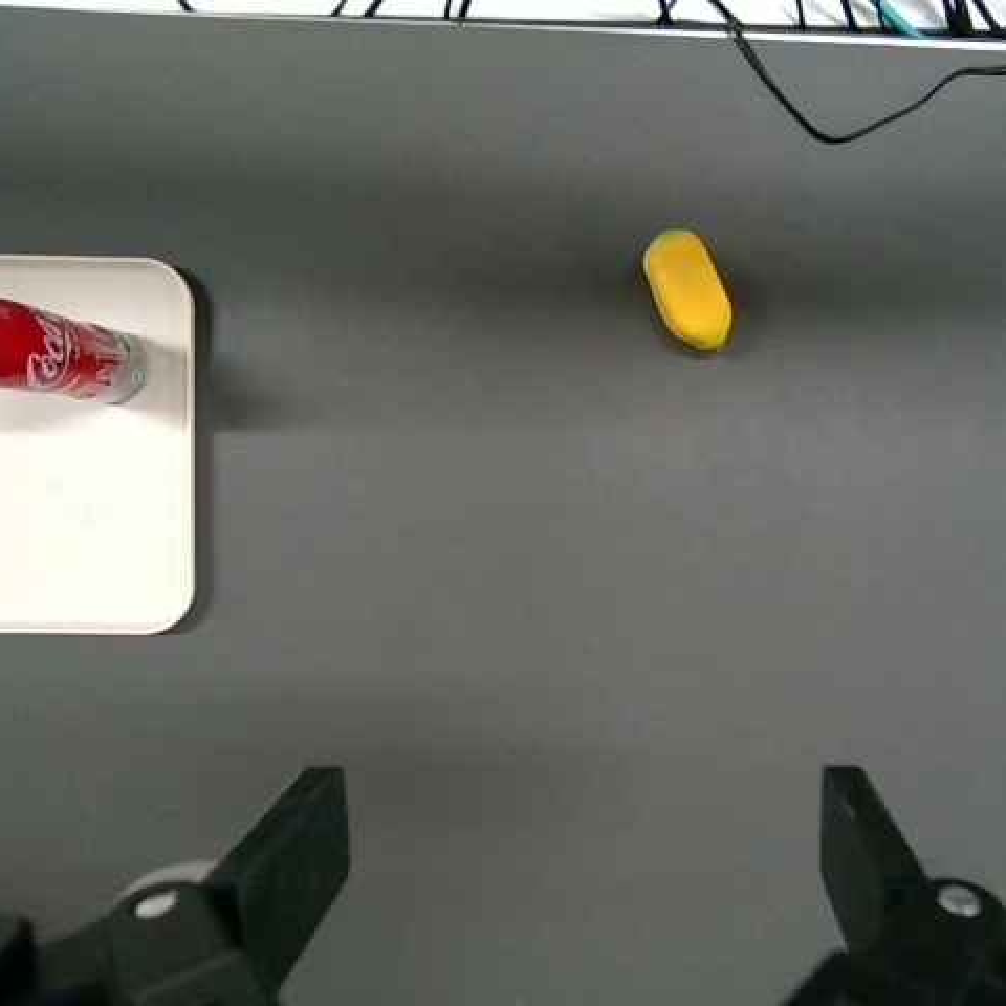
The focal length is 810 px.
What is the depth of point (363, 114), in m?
0.580
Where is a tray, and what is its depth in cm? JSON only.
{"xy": [72, 525], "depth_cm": 57.5}
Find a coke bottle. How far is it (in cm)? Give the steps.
Pixel: (42, 348)
Opposite edges: (37, 393), (50, 312)
Size in pixels = √((50 − 37)² + (393 − 312)²) = 82 px
True size ≈ 4.9 cm
Depth = focal length × true size / size in pixels = 810 × 4.9 / 82 = 48.4 cm
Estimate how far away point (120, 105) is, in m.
0.572
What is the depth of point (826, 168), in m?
0.598
